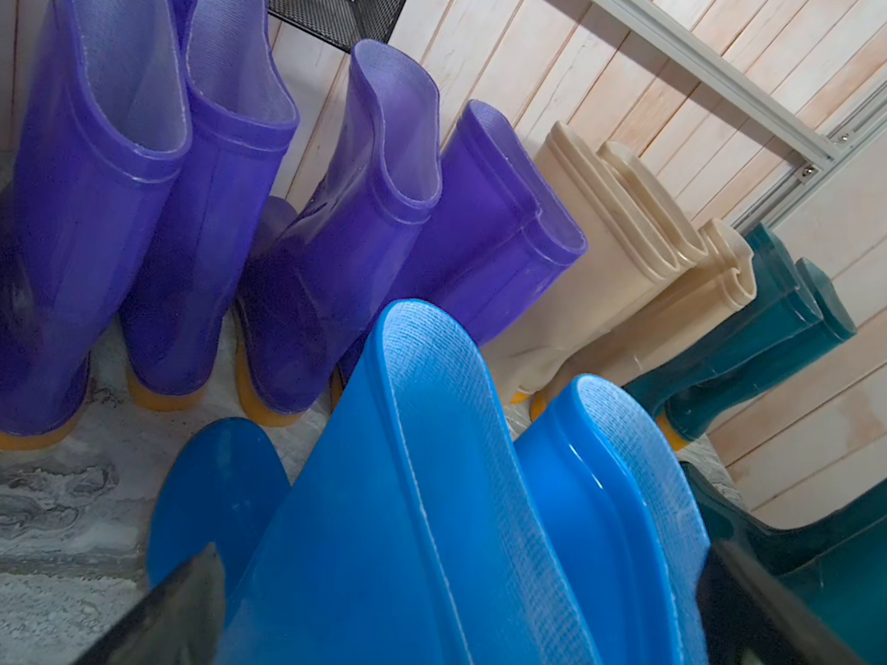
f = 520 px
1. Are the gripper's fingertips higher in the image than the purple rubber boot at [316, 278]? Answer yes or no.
no
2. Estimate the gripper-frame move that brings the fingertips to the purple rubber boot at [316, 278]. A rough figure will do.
left 92 mm / down 66 mm / forward 233 mm
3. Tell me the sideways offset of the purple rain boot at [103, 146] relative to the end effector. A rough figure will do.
left 125 mm
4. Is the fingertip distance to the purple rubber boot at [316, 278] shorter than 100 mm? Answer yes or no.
no
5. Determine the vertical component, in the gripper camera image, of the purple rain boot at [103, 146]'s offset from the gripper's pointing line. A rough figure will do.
up 42 mm
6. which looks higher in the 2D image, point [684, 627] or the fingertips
the fingertips
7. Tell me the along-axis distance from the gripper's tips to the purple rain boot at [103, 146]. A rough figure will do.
120 mm
